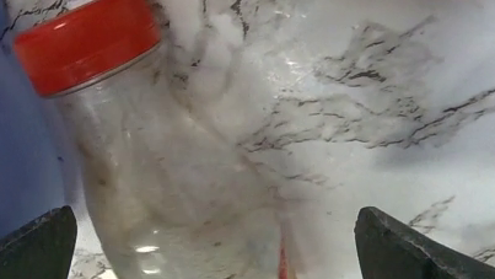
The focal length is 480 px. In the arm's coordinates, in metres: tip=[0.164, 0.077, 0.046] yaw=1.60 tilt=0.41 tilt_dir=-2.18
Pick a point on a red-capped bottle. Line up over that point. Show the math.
Red-capped bottle: pixel (187, 250)
Going straight down, the gripper lands at: (215, 215)
Offset right in the image ≈ -0.005 m
Offset up in the image ≈ -0.006 m
Image right, in the arm's axes = (cos(yaw), sin(yaw)) = (cos(1.60), sin(1.60)) = (-0.029, 1.000)
Image up, in the arm's axes = (-sin(yaw), cos(yaw)) = (-1.000, -0.029)
Move = offset right * image right + offset up * image up = -0.005 * (-0.029, 1.000) + (-0.006) * (-1.000, -0.029) = (0.006, -0.005) m
Target = tip + move = (0.164, 0.077) + (0.006, -0.005) = (0.170, 0.072) m
Length of the move = sqrt(0.006^2 + (-0.005)^2) = 0.008 m
Lined up already (within 0.02 m)? 0.008 < 0.02, so yes
